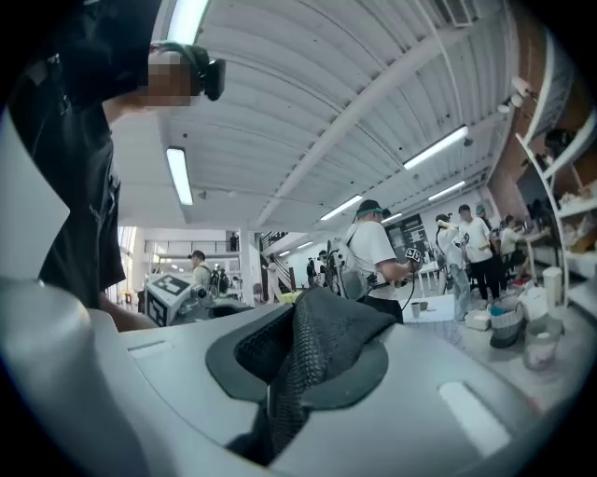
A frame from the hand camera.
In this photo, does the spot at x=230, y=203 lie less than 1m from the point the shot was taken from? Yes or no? No.
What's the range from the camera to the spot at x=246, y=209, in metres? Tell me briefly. The camera is 3.33m from the spot at x=246, y=209.
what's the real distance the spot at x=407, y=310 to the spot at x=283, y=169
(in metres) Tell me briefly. The distance is about 2.59m.
